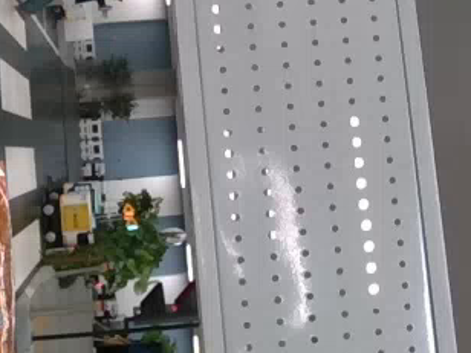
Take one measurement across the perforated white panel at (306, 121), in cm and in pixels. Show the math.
Actual span ≈ 19.6 cm
Edges: (180, 134), (429, 110)
Span in the image = √((429 − 180)² + (134 − 110)²) = 250 px
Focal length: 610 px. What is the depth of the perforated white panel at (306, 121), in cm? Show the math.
Depth = focal length × actual span ÷ span in the image = 610 × 19.6 ÷ 250 = 47.8 cm
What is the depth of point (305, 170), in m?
0.456
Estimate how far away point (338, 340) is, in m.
0.441
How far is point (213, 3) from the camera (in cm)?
46.4
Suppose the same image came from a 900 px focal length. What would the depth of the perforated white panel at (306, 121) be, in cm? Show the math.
Depth = focal length × actual span ÷ span in the image = 900 × 19.6 ÷ 250 = 70.6 cm
